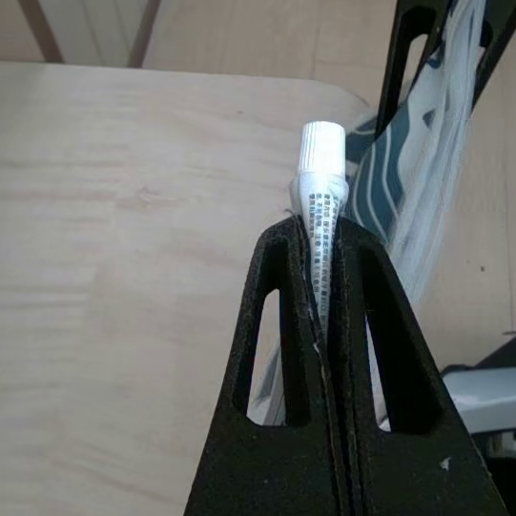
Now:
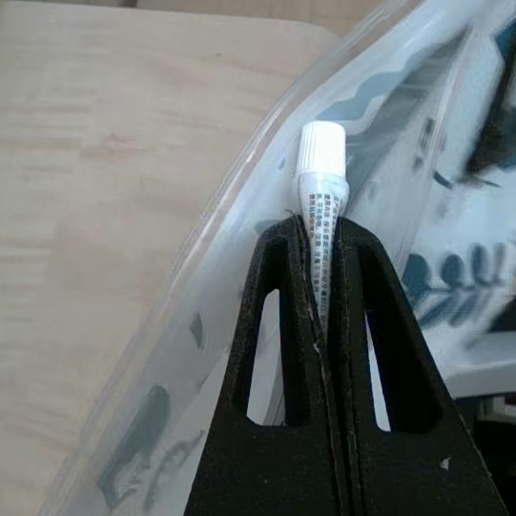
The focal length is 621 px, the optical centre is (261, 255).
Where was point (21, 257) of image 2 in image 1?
[63, 301]
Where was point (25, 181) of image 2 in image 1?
[65, 231]
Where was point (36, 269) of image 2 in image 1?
[77, 313]
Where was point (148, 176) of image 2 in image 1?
[179, 225]
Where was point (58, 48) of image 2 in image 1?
[93, 107]
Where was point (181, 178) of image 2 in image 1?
[210, 227]
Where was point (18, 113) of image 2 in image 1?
[57, 167]
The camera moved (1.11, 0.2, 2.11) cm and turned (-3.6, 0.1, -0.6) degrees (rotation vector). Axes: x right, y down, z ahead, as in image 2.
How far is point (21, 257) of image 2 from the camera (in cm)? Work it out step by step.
Match in image 1: (63, 301)
Lens distortion: small
Without the rotation = (63, 301) rotated by (3.6, -0.1, 0.6) degrees = (62, 260)
Shift in x = 62 - 21 = 41 px
Pixels from centre = 62 - 261 = -199 px
Depth = (focal length * move right - pixels from centre * move ahead) / shift = (621 * 1.11 - (-199) * 2.11) / 41 = (689.31 - (-419.89)) / 41 = 1109.2 / 41 = 27.1 cm
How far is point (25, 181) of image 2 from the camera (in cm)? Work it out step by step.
Match in image 1: (65, 231)
Lens distortion: small
Without the rotation = (65, 231) rotated by (3.6, -0.1, 0.6) degrees = (63, 190)
Shift in x = 63 - 25 = 38 px
Pixels from centre = 63 - 261 = -198 px
Depth = (focal length * move right - pixels from centre * move ahead) / shift = (621 * 1.11 - (-198) * 2.11) / 38 = (689.31 - (-417.78)) / 38 = 1107.09 / 38 = 29.1 cm
